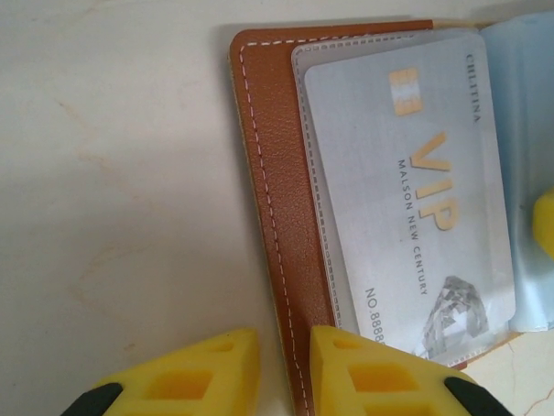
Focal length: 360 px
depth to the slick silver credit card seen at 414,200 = 4 in
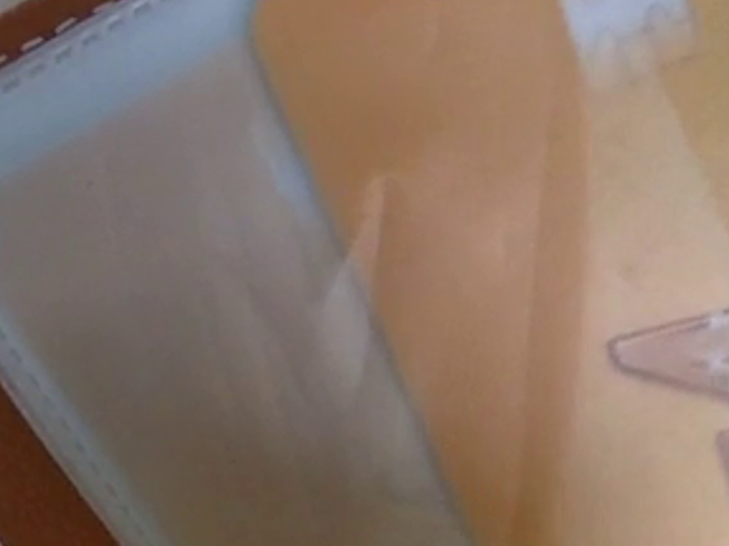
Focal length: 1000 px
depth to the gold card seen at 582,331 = 3 in
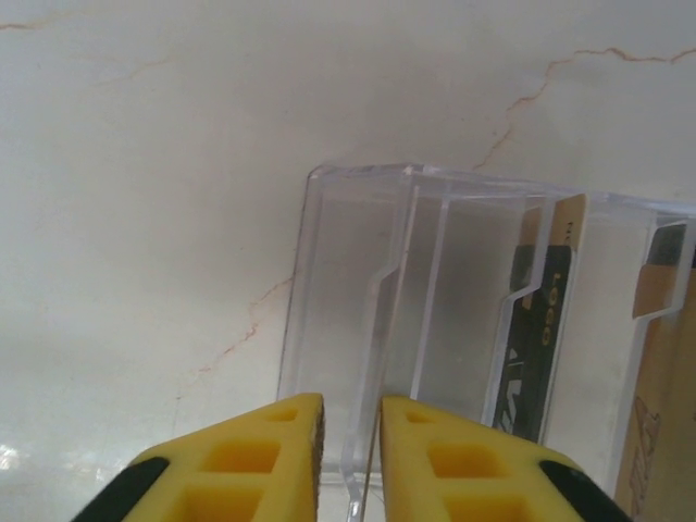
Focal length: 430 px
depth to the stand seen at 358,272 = 6 in
